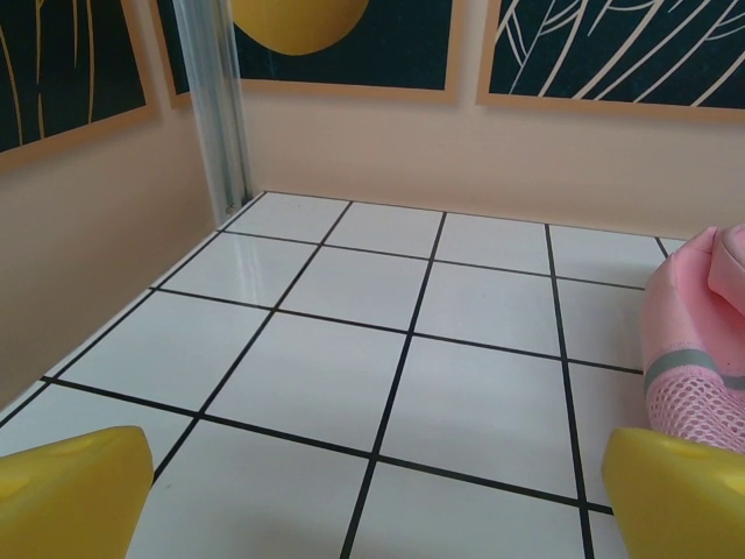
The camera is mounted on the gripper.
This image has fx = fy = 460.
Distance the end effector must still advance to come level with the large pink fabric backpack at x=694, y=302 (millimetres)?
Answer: Estimated 128 mm.
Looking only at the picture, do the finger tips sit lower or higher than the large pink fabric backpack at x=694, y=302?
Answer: In the picture, the finger tips appear lower than the large pink fabric backpack at x=694, y=302.
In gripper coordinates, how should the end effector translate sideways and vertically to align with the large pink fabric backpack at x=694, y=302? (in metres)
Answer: Go 0.157 m right and 0.036 m down.
